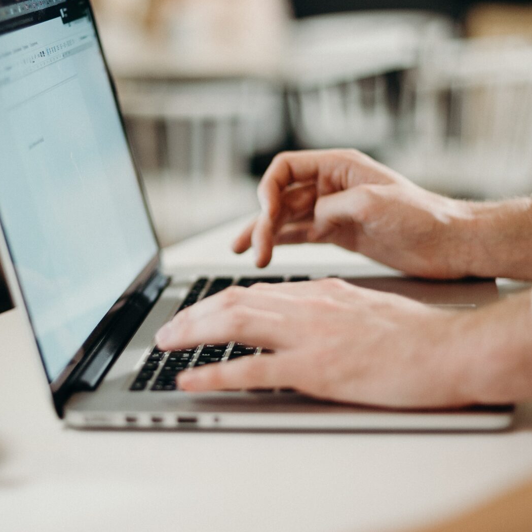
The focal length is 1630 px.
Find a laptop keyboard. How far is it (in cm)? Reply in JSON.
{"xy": [203, 353], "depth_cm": 92.1}
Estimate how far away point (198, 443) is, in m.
0.85
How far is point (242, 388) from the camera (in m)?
0.87
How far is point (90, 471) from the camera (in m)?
0.82
